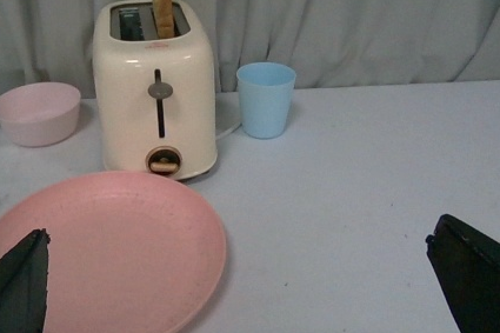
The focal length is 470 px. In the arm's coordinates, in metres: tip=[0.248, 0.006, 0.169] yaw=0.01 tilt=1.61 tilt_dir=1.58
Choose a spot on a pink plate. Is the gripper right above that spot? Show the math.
Pink plate: at (106, 262)
Where the gripper would land: below the picture
Offset right in the picture: about -0.089 m
Offset up in the picture: about 0.255 m
Picture right, in the arm's axes = (cos(yaw), sin(yaw)) = (cos(0.01), sin(0.01)) = (1.000, 0.010)
Picture up, in the arm's axes = (-sin(yaw), cos(yaw)) = (-0.010, 1.000)
Move = offset right * picture right + offset up * picture up = -0.089 * (1.000, 0.010) + 0.255 * (-0.010, 1.000) = (-0.092, 0.254) m
Target = tip + move = (0.248, 0.006) + (-0.092, 0.254) = (0.156, 0.260) m
Distance to move = sqrt((-0.092)^2 + 0.254^2) = 0.270 m
Lined up (within 0.02 m)? 0.270 >= 0.02, so no
